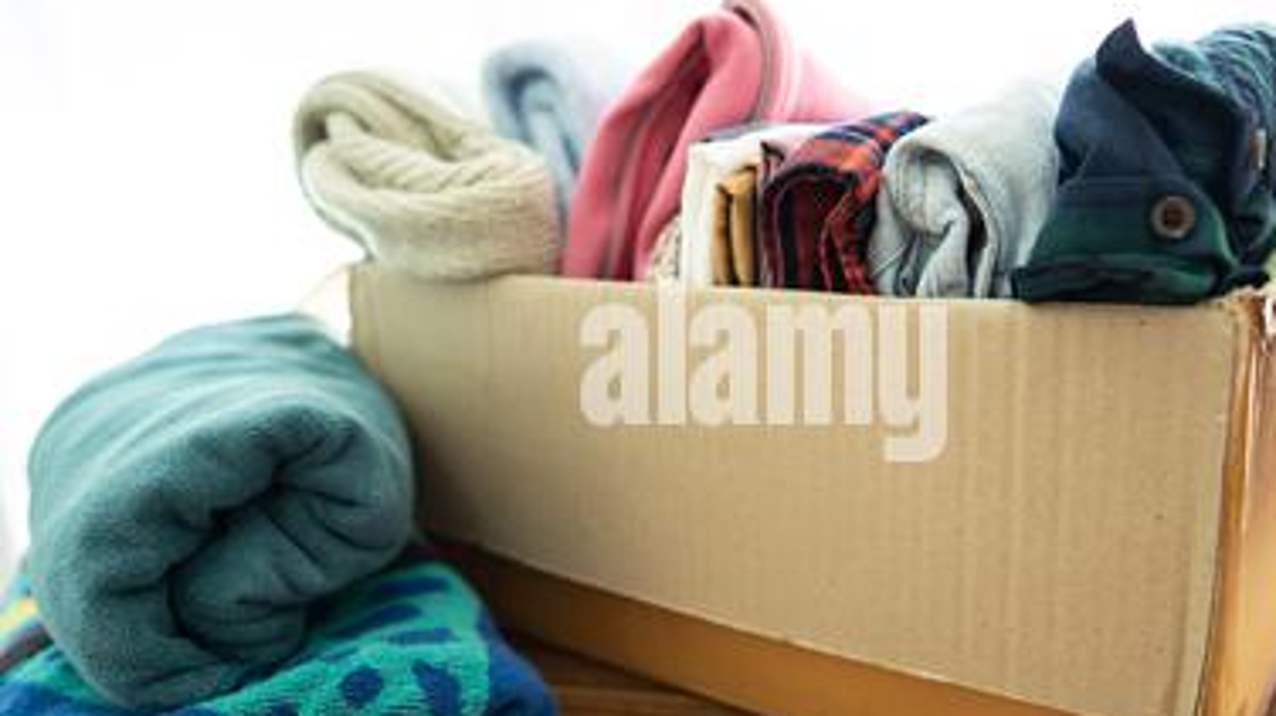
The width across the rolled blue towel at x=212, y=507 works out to 15.9 centimeters.
